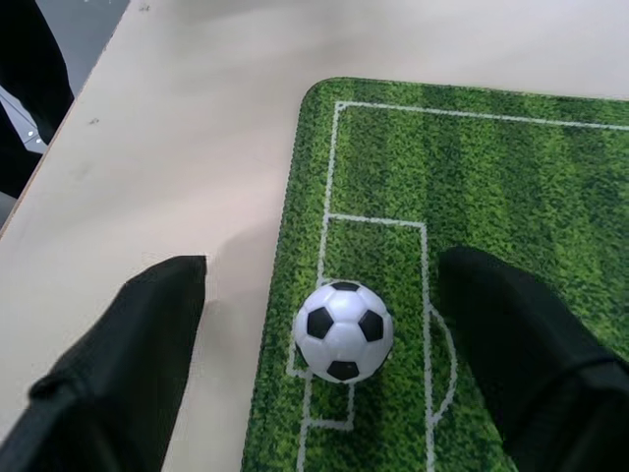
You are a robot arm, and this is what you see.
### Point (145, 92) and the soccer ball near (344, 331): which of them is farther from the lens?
point (145, 92)

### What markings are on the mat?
White soccer field lines

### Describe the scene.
A small black and white soccer ball sits on a green mat printed like a soccer field, on a pale tabletop. Two dark gripper fingers are on either side of the ball. Something dark is partly visible past the table edge at the upper left.

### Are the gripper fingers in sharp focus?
No, they are blurry

